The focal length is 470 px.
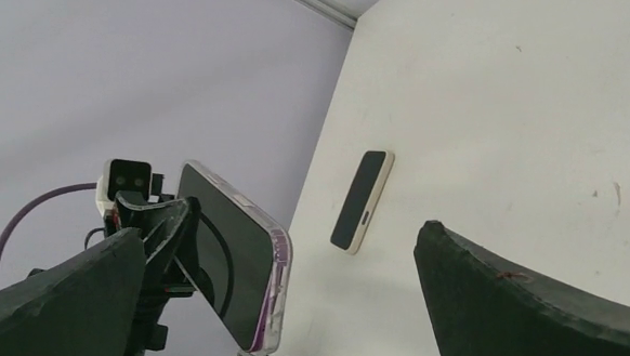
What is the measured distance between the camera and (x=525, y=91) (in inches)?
18.69

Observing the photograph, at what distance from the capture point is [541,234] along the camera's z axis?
0.387m

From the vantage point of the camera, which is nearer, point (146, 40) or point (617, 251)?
point (617, 251)

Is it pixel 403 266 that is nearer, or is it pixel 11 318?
pixel 11 318

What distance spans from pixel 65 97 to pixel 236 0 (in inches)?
15.43

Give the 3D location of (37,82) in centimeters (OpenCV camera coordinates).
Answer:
(-48.3, -16.6, 77.7)

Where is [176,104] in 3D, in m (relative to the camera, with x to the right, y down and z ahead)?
(-0.265, -0.141, 0.878)

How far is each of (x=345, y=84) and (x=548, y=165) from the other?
58.8 cm

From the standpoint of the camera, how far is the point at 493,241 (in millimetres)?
429

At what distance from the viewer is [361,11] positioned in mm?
1034

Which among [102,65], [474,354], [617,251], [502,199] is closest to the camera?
[474,354]

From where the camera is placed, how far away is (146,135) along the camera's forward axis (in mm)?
847

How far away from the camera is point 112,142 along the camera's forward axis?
32.28 inches

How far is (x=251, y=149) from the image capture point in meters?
0.931

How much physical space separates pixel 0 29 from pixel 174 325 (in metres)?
0.602

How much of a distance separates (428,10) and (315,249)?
42.3 centimetres

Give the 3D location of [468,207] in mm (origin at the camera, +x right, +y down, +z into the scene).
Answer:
(152, 29, 477)

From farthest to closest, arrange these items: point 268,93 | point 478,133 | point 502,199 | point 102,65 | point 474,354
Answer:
1. point 268,93
2. point 102,65
3. point 478,133
4. point 502,199
5. point 474,354

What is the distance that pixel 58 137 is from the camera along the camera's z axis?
2.569 ft

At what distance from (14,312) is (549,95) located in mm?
464

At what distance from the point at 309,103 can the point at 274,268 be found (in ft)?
2.588

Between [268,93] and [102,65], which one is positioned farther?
[268,93]

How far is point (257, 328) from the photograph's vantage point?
9.45 inches
